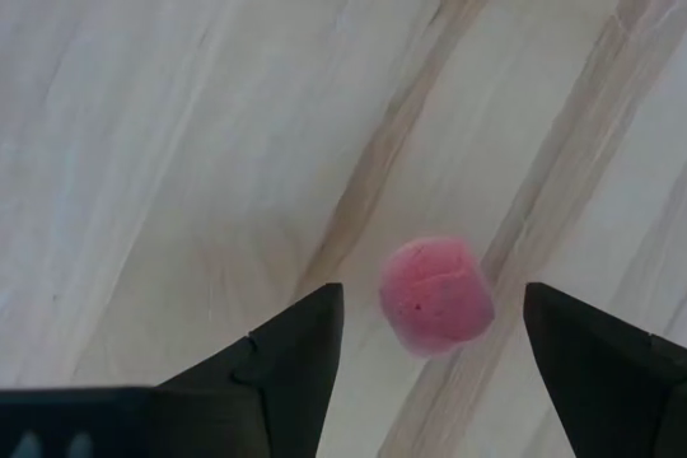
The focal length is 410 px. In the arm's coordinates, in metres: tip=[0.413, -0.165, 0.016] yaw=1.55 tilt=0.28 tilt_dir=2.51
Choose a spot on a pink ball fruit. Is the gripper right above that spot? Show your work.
Pink ball fruit: pixel (435, 293)
Spot straight below the gripper: (436, 302)
Error right in the image ≈ 0.000 m
Error up in the image ≈ 0.002 m
Image right, in the arm's axes = (cos(yaw), sin(yaw)) = (cos(1.55), sin(1.55)) = (0.021, 1.000)
Image up, in the arm's axes = (-sin(yaw), cos(yaw)) = (-1.000, 0.021)
Move = error right * image right + error up * image up = 0.000 * (0.021, 1.000) + 0.002 * (-1.000, 0.021) = (-0.002, 0.000) m
Target = tip + move = (0.413, -0.165) + (-0.002, 0.000) = (0.411, -0.165) m
Distance to move = sqrt((-0.002)^2 + 0.000^2) = 0.002 m
Lined up (within 0.02 m)? 0.002 < 0.02, so yes
